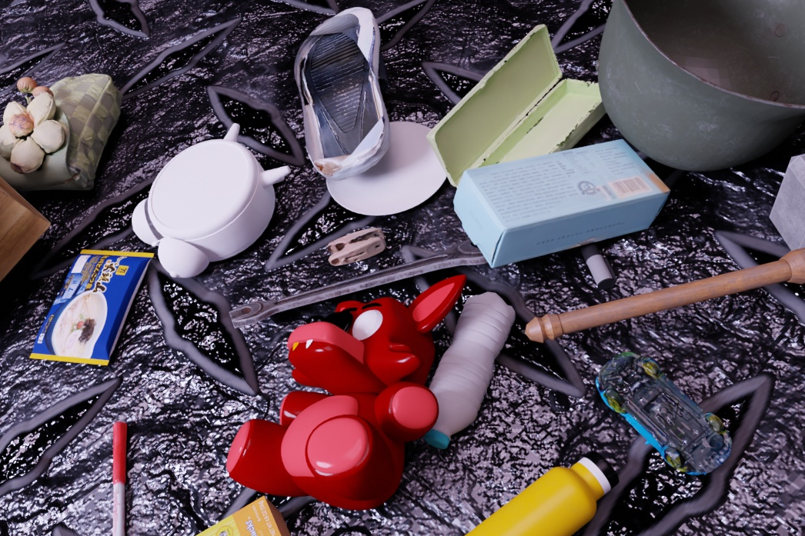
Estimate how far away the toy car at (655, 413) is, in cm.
53.1
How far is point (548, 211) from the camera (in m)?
0.598
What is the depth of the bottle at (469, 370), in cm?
58.1
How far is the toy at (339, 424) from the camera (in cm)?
55.7
